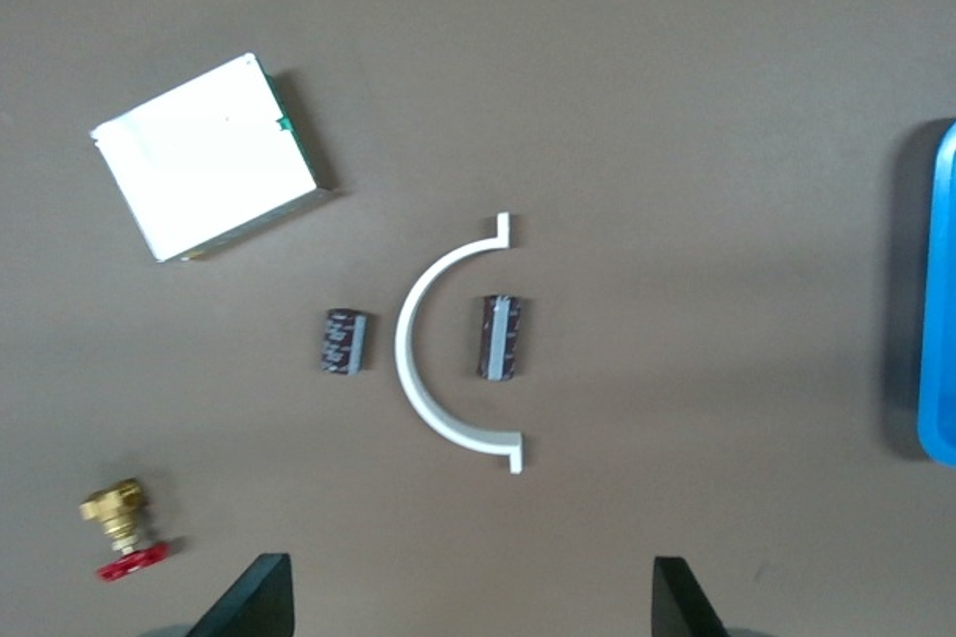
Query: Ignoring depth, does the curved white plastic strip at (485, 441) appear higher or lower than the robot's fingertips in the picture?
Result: higher
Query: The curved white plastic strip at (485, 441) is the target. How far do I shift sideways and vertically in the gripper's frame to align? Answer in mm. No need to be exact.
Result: left 10 millimetres / down 32 millimetres
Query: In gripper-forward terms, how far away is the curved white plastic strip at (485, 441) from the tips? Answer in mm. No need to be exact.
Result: 318 millimetres
